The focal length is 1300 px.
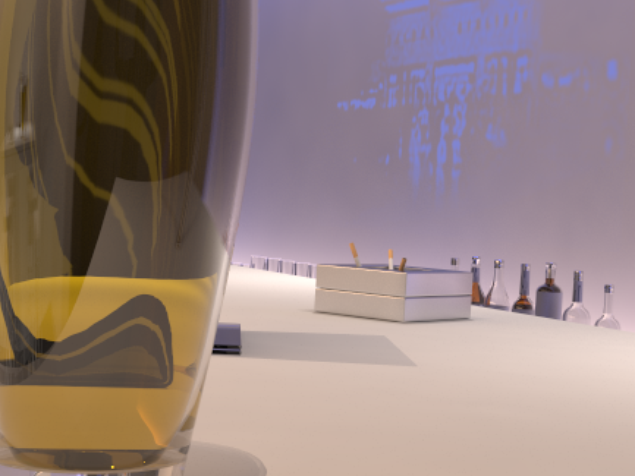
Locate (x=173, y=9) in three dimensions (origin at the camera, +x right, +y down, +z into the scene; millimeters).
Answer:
(-50, -79, 454)

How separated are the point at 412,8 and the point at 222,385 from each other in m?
4.13

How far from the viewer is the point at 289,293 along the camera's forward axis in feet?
5.41

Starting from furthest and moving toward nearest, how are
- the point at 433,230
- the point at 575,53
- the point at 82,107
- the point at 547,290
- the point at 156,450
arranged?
the point at 433,230 → the point at 575,53 → the point at 547,290 → the point at 156,450 → the point at 82,107

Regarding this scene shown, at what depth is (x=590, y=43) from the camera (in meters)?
3.86

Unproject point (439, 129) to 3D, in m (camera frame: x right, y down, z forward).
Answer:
(0.43, -0.39, 4.61)

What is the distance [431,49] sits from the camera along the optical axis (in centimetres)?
468

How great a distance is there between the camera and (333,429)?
0.68 metres

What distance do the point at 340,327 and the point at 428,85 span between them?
11.6 ft

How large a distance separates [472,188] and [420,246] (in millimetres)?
389

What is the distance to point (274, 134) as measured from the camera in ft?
19.2

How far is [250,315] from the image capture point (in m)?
1.31

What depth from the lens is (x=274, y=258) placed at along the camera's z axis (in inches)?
206

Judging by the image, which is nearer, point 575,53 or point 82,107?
point 82,107

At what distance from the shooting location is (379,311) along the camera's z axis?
1.34 metres

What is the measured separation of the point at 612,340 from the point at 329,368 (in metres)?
0.42

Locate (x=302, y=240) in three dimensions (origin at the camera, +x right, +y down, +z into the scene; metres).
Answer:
(-0.06, 0.01, 5.55)

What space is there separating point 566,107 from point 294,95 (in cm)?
196

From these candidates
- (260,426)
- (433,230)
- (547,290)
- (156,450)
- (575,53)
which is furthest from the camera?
(433,230)

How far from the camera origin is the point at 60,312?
46 centimetres

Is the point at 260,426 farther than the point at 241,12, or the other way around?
the point at 260,426

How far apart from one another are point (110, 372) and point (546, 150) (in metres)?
3.67

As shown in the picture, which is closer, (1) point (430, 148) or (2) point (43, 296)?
(2) point (43, 296)
